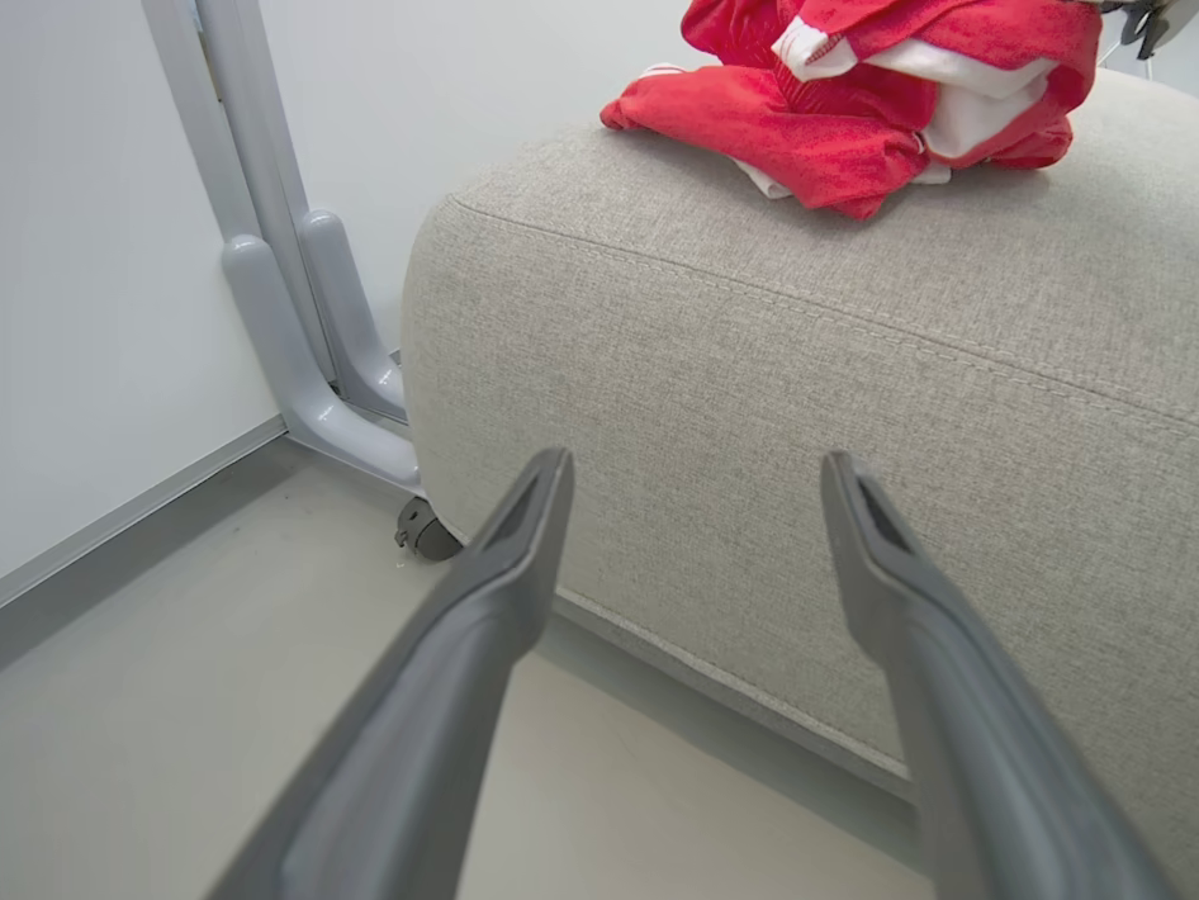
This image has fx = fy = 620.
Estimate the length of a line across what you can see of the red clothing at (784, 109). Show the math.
Real size ~ 22.1 cm
Endpoints: (603, 109), (1070, 109)
Apparent size = 1070 - 603 = 467 px
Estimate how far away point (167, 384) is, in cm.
45.8
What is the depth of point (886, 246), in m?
0.253
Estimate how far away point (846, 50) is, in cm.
23.1
